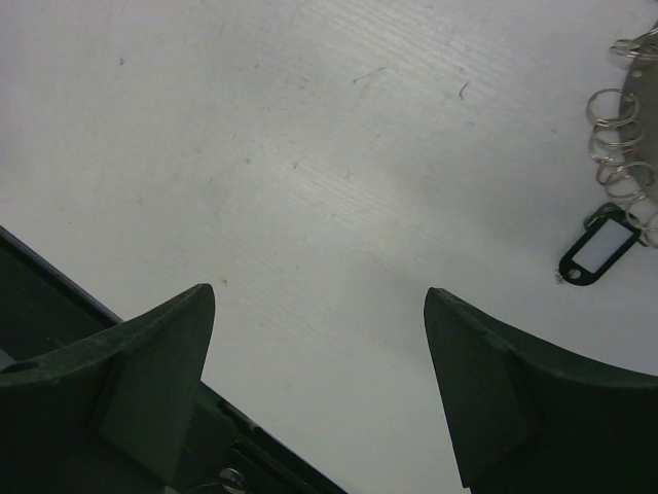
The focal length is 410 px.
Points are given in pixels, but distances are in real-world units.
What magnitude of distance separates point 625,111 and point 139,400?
25.1 centimetres

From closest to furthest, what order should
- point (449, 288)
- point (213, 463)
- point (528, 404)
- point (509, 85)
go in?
1. point (528, 404)
2. point (509, 85)
3. point (449, 288)
4. point (213, 463)

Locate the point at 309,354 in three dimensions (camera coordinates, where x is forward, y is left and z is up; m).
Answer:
(0.320, 0.013, -0.086)

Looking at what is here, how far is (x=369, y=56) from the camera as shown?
9.71 inches

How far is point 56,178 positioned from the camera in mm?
372

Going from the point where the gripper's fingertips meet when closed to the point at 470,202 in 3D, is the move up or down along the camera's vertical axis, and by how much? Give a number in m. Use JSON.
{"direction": "up", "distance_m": 0.045}

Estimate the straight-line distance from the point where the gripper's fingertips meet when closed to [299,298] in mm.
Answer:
163

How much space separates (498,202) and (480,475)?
0.586 feet

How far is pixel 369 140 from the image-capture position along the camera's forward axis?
0.260m

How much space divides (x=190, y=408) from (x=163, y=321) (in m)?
0.037

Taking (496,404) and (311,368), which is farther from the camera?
(311,368)

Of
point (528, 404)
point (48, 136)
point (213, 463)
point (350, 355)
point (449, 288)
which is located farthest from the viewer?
point (213, 463)

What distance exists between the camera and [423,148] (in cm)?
24.9

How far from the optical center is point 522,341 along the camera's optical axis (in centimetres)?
9.2

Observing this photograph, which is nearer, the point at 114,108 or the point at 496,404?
the point at 496,404

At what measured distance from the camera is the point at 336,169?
0.895 ft

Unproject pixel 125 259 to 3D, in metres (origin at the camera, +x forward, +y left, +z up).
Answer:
(0.366, 0.183, -0.013)

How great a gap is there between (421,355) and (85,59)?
35.0cm

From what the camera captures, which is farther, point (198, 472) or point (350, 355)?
point (198, 472)

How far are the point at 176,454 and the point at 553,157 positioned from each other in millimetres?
230

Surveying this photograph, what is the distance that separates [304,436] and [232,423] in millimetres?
75

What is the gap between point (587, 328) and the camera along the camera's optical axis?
24.2 centimetres

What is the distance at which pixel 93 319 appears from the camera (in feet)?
1.335

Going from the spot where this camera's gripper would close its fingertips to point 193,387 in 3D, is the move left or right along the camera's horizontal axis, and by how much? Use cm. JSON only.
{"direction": "left", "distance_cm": 3.9}

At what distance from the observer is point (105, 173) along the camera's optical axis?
348 millimetres

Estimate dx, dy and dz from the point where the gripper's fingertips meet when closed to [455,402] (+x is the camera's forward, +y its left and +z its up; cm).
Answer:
(-3.4, -4.0, -2.6)

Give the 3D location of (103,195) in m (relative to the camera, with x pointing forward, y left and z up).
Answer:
(0.356, 0.198, 0.045)
